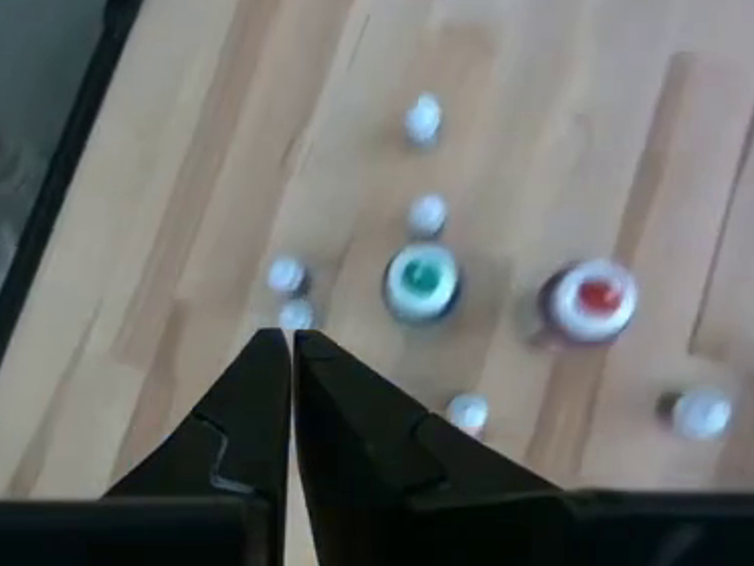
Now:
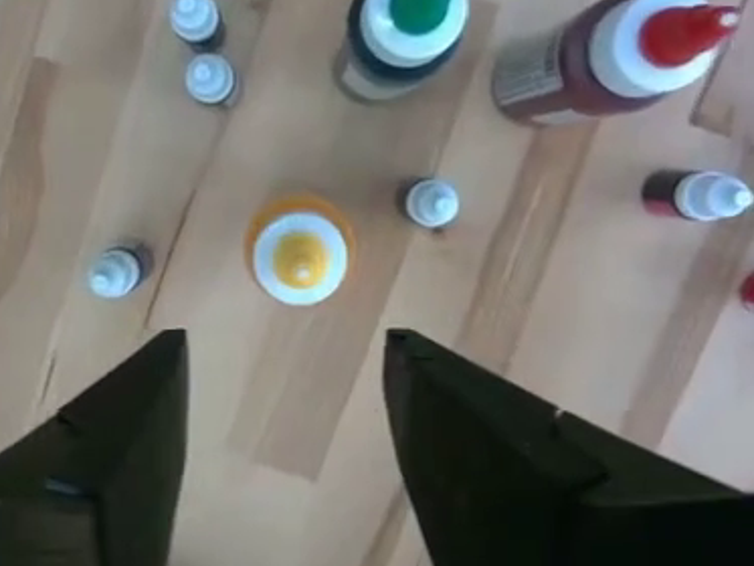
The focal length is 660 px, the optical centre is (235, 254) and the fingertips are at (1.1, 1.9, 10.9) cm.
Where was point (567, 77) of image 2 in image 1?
[544, 322]
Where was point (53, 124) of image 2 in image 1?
[184, 348]
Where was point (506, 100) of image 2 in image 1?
[524, 333]
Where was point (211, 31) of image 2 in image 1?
[296, 285]
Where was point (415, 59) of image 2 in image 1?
[423, 311]
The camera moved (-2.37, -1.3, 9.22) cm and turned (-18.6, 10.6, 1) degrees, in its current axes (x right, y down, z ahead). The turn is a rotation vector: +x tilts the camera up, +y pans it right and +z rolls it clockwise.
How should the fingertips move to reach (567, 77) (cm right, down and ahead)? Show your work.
Same point in image 1: (544, 322)
Lens distortion: small
Without the rotation = (544, 322) rotated by (18.6, -10.6, -1) degrees = (409, 103)
Shift in x = 409 − 567 = -158 px
Pixels from centre = 409 − 235 = 174 px
Depth = (focal length × move right − pixels from centre × move ahead) / shift = (660 × (-2.37) − 174 × 9.22) / (-158) = (-1564.2 − 1604.28) / (-158) = -3168.48 / (-158) = 20.1 cm
Right of the camera = (x − centre x) × depth / focal length = (567 − 235) × 20.1 / 660 = 10.1 cm
Down from the camera = (y − centre y) × depth / focal length = (77 − 254) × 20.1 / 660 = -5.4 cm
From the fingertips = (right, down, depth) − fingertips = (10.1, -5.4, 20.1) − (1.1, 1.9, 10.9) = (9.0, -7.3, 9.2) cm
Between the fingers? no
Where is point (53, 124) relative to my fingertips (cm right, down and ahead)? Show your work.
Same point in image 1: (184, 348)
Lens distortion: small
Without the rotation = (184, 348) rotated by (18.6, -10.6, -1) degrees = (56, 133)
Shift in y = 133 − 124 = 9 px, too small to triangulate
Depth ≈ 28.1 cm
Right of the camera = (x − centre x) × depth / focal length = (53 − 235) × 28.1 / 660 = -7.7 cm
Down from the camera = (y − centre y) × depth / focal length = (124 − 254) × 28.1 / 660 = -5.5 cm
From the fingertips = (right, down, depth) − fingertips = (-7.7, -5.5, 28.1) − (1.1, 1.9, 10.9) = (-8.8, -7.4, 17.2) cm
Between the fingers? no
